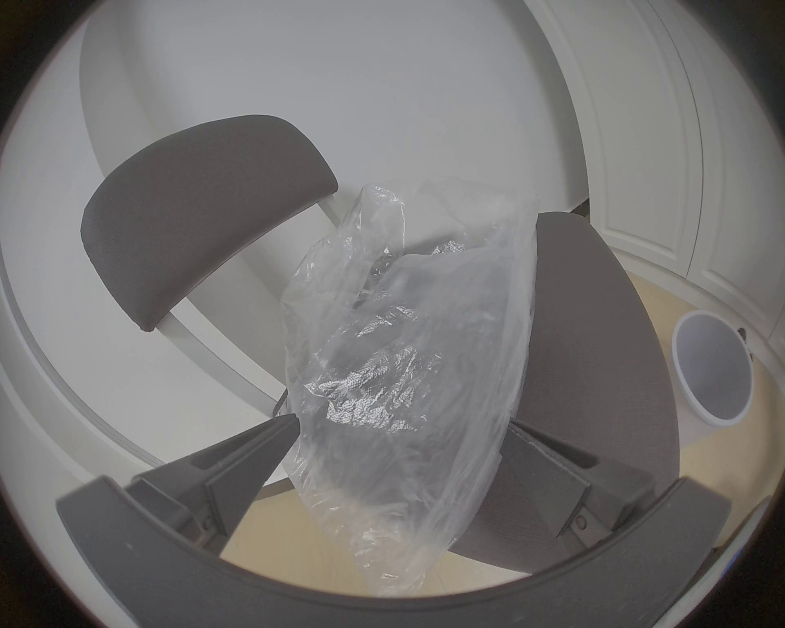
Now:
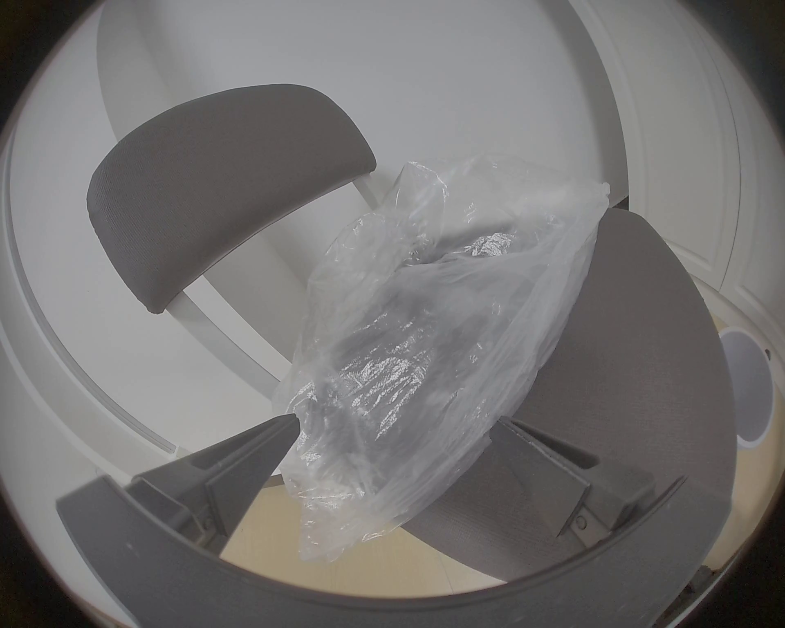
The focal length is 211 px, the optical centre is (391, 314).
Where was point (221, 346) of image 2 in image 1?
[205, 357]
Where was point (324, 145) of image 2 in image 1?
[290, 172]
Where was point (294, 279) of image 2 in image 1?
[270, 294]
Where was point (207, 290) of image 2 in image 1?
[188, 306]
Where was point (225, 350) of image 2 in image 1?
[208, 361]
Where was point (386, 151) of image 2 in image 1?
[350, 170]
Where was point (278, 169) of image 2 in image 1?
[248, 198]
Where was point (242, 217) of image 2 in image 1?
[219, 244]
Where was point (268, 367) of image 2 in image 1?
[247, 375]
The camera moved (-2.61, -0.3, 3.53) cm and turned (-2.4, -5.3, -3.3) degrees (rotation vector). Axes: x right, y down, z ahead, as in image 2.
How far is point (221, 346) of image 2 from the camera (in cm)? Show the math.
Same point in image 1: (205, 357)
Lens distortion: too large to triangulate
Depth ≈ 17.6 cm
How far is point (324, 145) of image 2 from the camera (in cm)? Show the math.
Same point in image 1: (290, 172)
Lens distortion: too large to triangulate
Depth ≈ 23.9 cm
